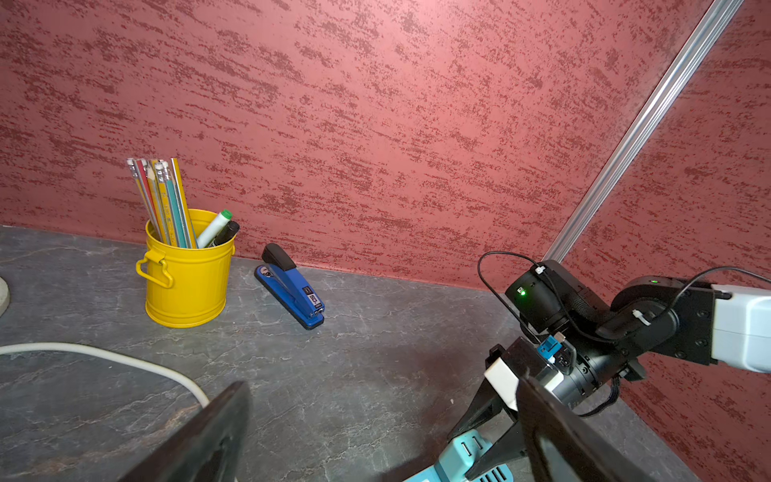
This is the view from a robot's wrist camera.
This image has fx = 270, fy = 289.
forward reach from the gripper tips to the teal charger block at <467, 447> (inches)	3.6
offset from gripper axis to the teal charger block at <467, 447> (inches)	right by 3.4, down by 8.3
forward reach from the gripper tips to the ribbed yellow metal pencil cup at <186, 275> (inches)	8.0
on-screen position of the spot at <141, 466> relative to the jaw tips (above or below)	below
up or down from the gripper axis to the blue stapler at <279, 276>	down
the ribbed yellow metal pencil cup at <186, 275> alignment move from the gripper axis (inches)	left by 9.0, down by 3.5
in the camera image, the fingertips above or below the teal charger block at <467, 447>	above
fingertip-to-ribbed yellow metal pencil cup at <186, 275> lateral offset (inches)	left by 9.0
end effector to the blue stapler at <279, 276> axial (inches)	12.1
